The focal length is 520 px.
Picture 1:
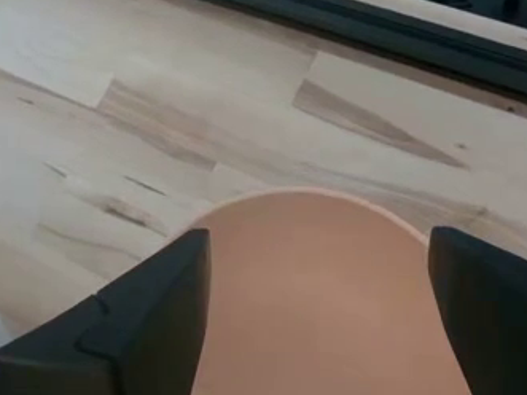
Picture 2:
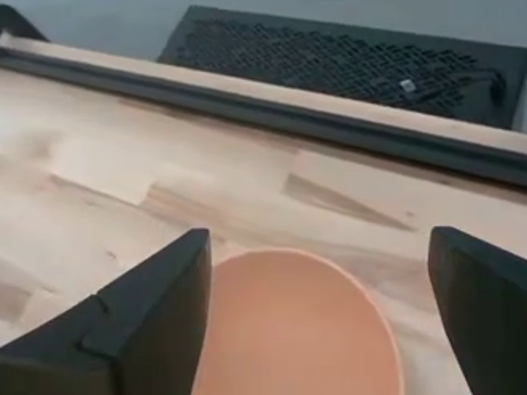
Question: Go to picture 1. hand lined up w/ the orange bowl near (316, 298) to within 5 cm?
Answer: No.

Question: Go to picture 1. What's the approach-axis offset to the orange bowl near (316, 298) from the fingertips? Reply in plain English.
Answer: Something like 11.6 cm.

